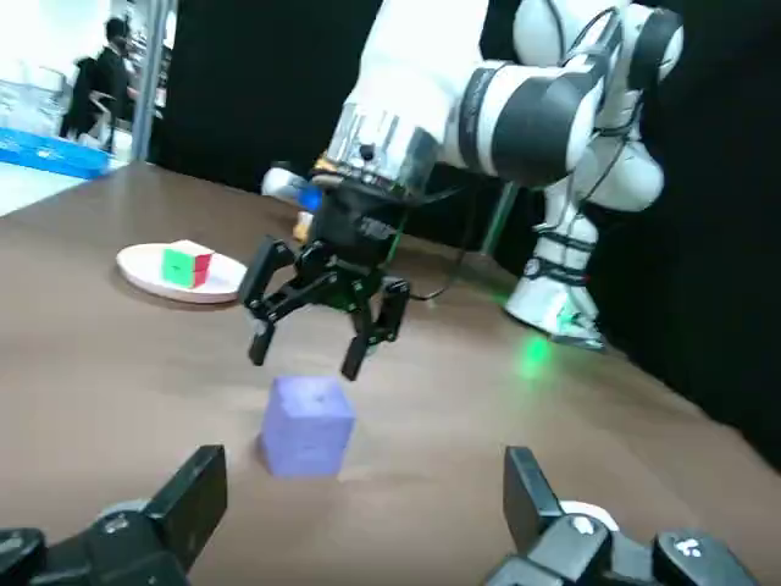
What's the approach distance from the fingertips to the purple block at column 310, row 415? The fingertips would draw even with the purple block at column 310, row 415 after a forward move of 0.218 meters.
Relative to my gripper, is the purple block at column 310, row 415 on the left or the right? The lateral correction needed for the purple block at column 310, row 415 is to the left.
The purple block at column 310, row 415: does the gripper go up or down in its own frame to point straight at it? To aim directly at the purple block at column 310, row 415, the end effector must shift, in its own frame, down.
